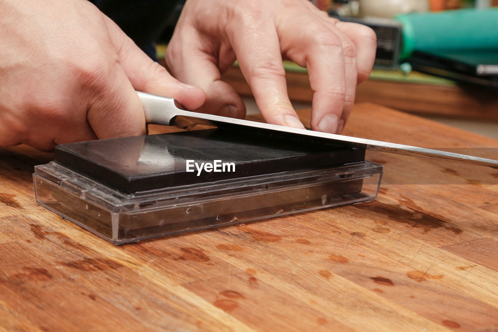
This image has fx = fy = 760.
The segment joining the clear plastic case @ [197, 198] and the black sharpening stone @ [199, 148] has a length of 51 millimeters.
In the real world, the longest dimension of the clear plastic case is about 201 millimeters.
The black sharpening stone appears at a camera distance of 492 millimeters.
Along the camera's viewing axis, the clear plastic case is 451 millimeters out.
